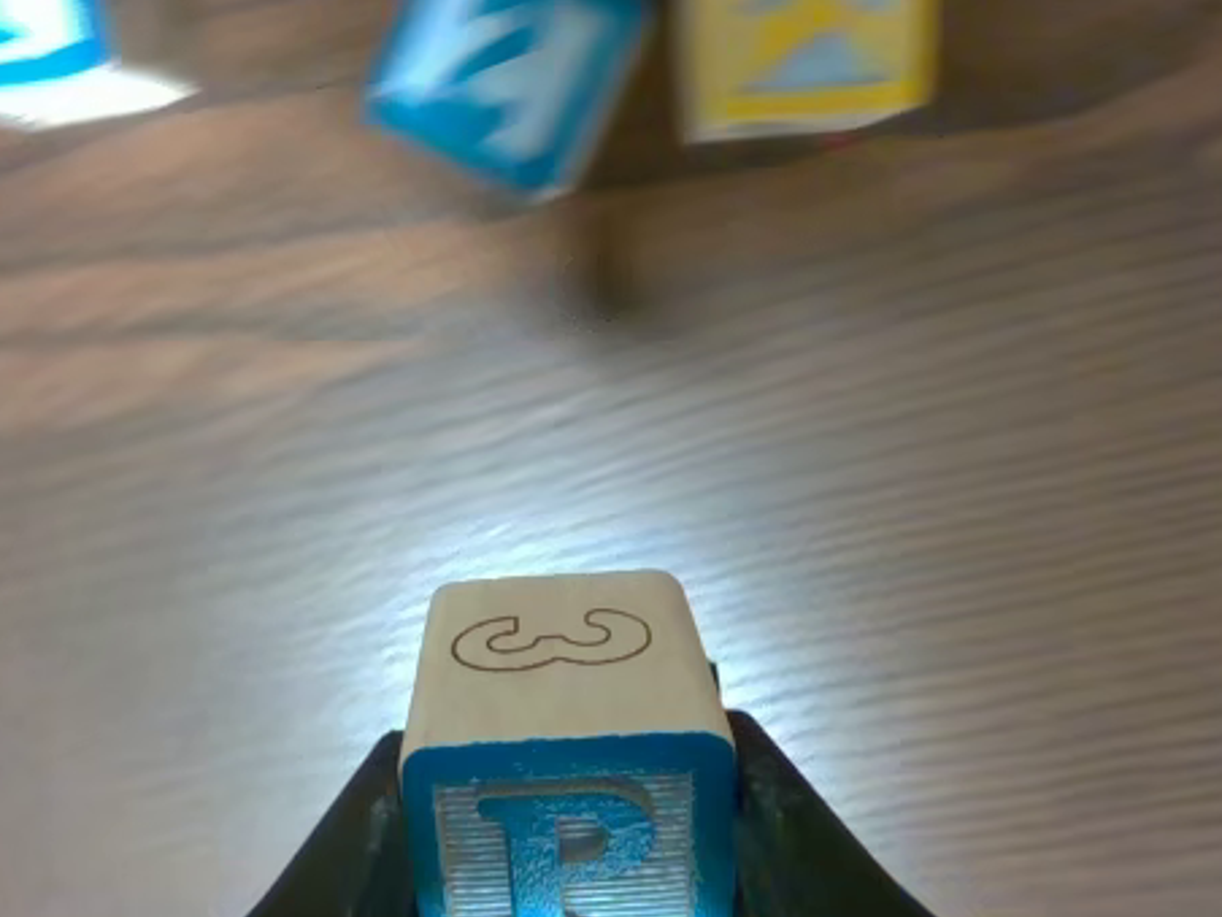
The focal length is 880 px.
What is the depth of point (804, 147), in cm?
15.2
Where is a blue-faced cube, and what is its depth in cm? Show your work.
Position in the image: (569, 742)
Opposite edges: (401, 769), (734, 769)
Size in the image = 734 - 401 = 333 px
Physical size ≈ 3.0 cm
Distance = focal length × physical size / size in the image = 880 × 3.0 / 333 = 7.9 cm
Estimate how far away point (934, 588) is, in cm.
17.4
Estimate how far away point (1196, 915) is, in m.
0.191
